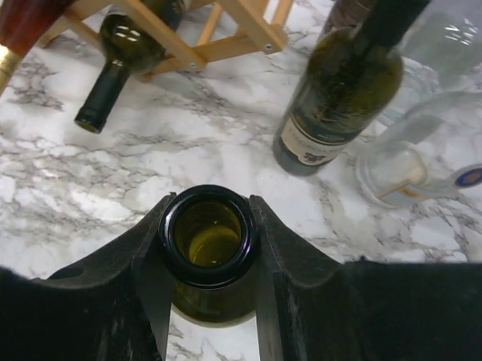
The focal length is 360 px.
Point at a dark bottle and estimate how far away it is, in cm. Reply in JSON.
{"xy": [351, 79], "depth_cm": 25.3}
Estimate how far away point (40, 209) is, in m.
0.414
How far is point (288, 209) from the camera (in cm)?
42.9
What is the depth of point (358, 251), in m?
0.417
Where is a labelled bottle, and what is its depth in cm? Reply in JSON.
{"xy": [448, 145], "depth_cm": 29.6}
